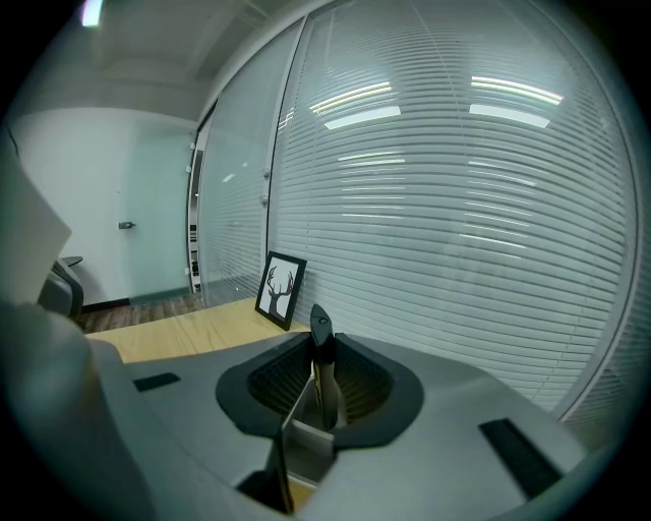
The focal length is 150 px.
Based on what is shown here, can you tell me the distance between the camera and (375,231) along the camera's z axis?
1.099 feet

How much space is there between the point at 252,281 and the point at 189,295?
1.84 meters

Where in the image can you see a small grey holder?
(302, 440)

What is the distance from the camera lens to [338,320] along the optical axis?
41.2 centimetres

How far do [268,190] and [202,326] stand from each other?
460 millimetres

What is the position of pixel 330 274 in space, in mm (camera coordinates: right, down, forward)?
(10, 43, 414)

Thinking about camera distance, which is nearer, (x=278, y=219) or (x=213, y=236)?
(x=278, y=219)

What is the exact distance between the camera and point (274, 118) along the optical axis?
433 mm

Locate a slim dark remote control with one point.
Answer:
[321, 350]

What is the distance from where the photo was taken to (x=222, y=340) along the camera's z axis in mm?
304

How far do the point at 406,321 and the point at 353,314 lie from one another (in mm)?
133

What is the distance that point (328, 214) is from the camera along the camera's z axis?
401 mm

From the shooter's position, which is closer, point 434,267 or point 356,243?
point 434,267

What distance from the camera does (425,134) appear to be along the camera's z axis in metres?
0.24

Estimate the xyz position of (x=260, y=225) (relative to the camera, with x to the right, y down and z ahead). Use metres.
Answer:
(-0.248, -0.125, 0.549)

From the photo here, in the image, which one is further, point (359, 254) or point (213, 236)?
point (213, 236)

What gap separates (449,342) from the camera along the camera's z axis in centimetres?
25.7

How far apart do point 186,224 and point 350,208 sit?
2242mm

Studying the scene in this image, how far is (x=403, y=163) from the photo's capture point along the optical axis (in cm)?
28.1
